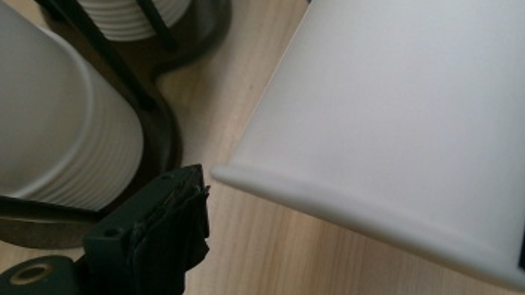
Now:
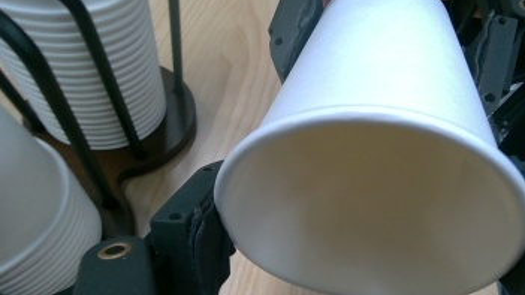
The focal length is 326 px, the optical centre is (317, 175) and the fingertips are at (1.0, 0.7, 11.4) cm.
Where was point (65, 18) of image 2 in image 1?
out of view
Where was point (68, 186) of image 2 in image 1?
[92, 89]
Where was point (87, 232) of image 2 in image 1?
[126, 139]
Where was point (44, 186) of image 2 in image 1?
[64, 91]
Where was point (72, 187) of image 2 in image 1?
[98, 90]
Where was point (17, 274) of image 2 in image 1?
[60, 186]
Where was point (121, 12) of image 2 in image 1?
out of view
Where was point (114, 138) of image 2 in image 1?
[137, 27]
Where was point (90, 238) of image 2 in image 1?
[130, 146]
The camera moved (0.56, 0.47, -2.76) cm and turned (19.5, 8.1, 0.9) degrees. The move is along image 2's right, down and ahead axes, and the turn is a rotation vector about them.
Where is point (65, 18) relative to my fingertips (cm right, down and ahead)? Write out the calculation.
Match in image 1: out of view, so can't triangulate
Depth ≈ 13.8 cm
Right of the camera = (x - centre x) × depth / focal length = (65 - 317) × 13.8 / 326 = -10.7 cm
Down from the camera = (y - centre y) × depth / focal length = (18 - 175) × 13.8 / 326 = -6.6 cm
Offset = (right, down, depth) - fingertips = (-10.7, -6.6, 13.8) - (1.0, 0.7, 11.4) = (-11.7, -7.3, 2.4) cm
If I closed now, would that point be between the fingertips? no
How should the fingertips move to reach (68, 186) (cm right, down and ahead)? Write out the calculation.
Match in image 1: (92, 89)
Lens distortion: small
With the camera's turn undone = (92, 89) rotated by (-19.5, -8.1, -0.9) degrees = (24, 203)
Parallax in x = 24 - 68 = -44 px
Pixels from centre = 24 - 317 = -293 px
Depth = (focal length × move right - pixels from centre × move ahead) / parallax = (326 × 0.56 - (-293) × (-2.76)) / (-44) = (182.56 - 808.68) / (-44) = -626.12 / (-44) = 14.2 cm
Right of the camera ≈ -11.0 cm
Down from the camera ≈ 0.5 cm
Offset = (right, down, depth) - fingertips = (-11.0, 0.5, 14.2) - (1.0, 0.7, 11.4) = (-12.0, -0.2, 2.8) cm
If I closed now, would that point be between the fingertips? no
